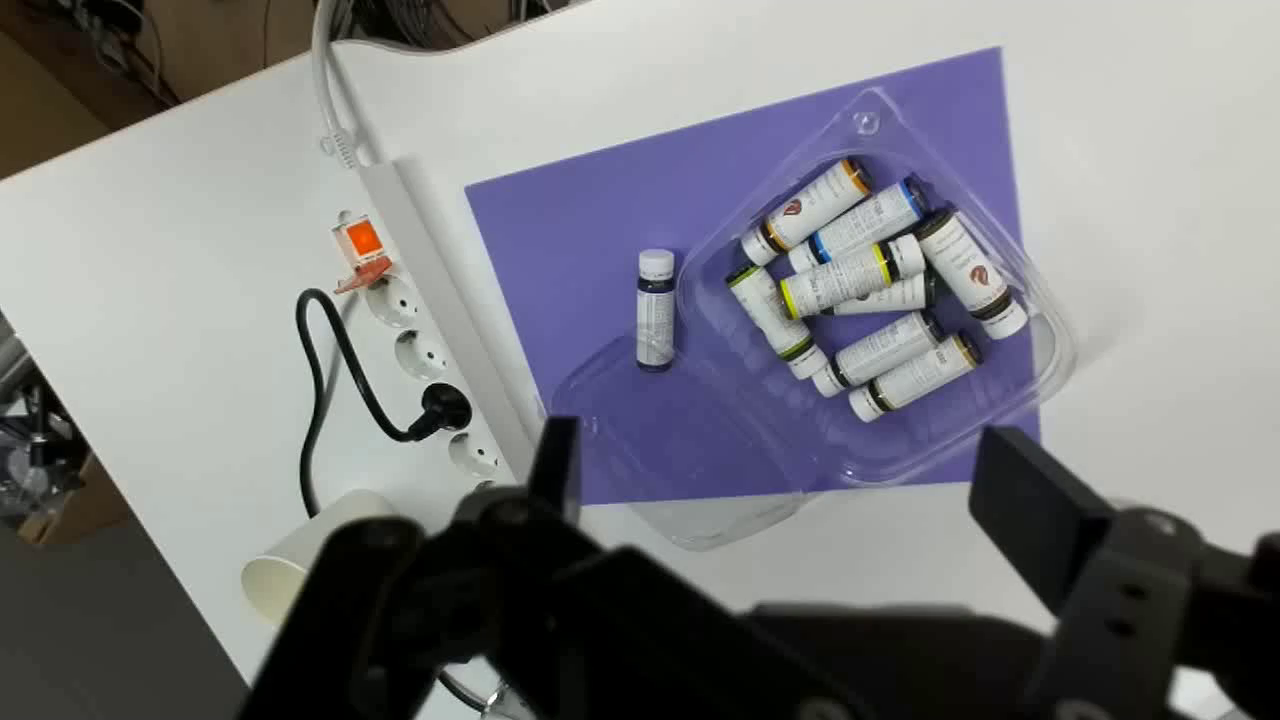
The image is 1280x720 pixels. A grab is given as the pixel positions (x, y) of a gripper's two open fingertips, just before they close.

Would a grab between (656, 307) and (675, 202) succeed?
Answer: No

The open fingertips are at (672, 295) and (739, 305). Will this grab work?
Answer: No

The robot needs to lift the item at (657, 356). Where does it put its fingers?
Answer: [[627, 304], [692, 311]]

